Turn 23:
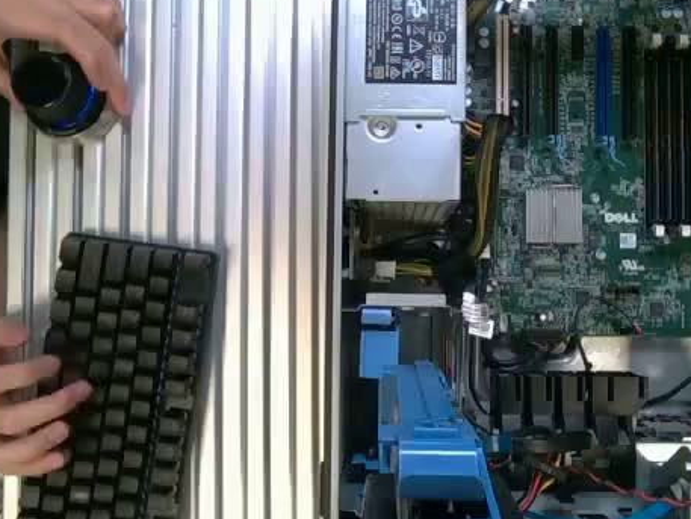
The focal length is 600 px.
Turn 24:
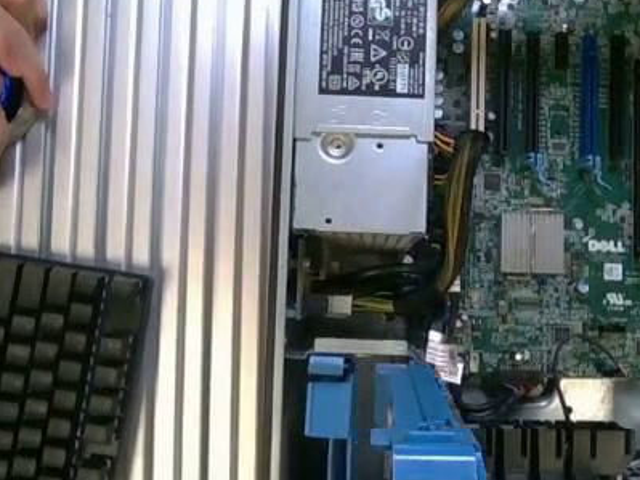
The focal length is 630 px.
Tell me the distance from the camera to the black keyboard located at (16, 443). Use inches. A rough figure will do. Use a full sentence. In camera coordinates, the black keyboard located at (16, 443) has a depth of 17 inches.
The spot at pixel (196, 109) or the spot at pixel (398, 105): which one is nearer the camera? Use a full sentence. Comparing the spot at pixel (196, 109) and the spot at pixel (398, 105), the smaller distance from the camera belongs to the spot at pixel (398, 105).
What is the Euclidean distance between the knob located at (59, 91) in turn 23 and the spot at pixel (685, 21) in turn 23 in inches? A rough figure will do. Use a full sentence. The knob located at (59, 91) in turn 23 and the spot at pixel (685, 21) in turn 23 sit about 19 inches from each other.
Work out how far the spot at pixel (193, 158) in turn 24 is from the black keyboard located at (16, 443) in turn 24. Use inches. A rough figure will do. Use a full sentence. Measured in 3D, the distance from the spot at pixel (193, 158) in turn 24 to the black keyboard located at (16, 443) in turn 24 is 9 inches.
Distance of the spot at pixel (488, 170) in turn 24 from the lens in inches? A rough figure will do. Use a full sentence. From the lens, the spot at pixel (488, 170) in turn 24 is about 17 inches away.
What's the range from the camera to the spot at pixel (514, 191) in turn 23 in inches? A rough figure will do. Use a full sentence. In camera coordinates, the spot at pixel (514, 191) in turn 23 has a depth of 18 inches.
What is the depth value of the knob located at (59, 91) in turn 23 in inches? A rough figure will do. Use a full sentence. The distance between the lens and the knob located at (59, 91) in turn 23 is 18 inches.
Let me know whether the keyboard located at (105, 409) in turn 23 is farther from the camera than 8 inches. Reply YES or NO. YES
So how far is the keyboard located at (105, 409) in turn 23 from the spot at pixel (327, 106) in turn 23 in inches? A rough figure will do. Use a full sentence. A string stretched from the keyboard located at (105, 409) in turn 23 to the spot at pixel (327, 106) in turn 23 would measure 12 inches.
